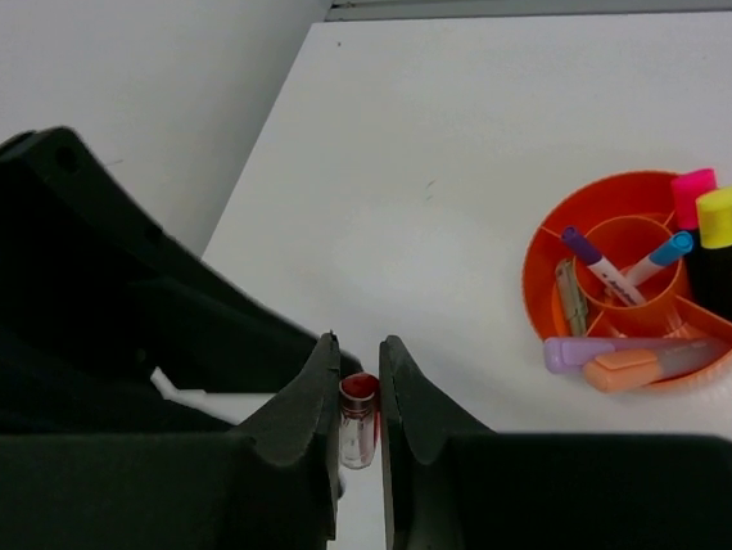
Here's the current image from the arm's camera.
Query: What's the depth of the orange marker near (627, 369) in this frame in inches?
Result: 11.7
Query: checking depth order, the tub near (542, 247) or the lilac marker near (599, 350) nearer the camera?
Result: lilac marker
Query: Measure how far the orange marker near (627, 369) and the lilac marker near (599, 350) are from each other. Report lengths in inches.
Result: 0.9
